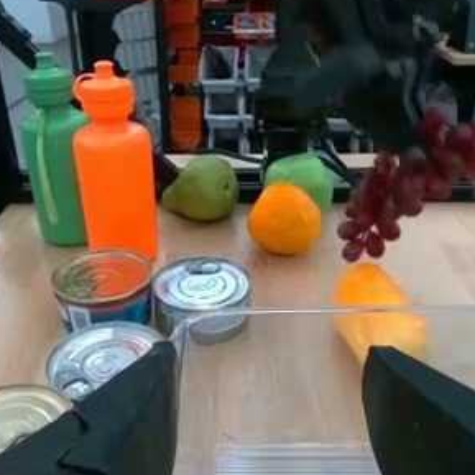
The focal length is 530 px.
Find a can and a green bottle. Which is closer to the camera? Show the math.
Can: pixel (9, 411), depth: about 31.8 cm
Green bottle: pixel (56, 120), depth: about 51.6 cm
Compare the depths: 31.8 < 51.6
Answer: can
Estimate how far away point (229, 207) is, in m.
0.62
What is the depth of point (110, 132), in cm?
47.6
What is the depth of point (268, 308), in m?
0.48
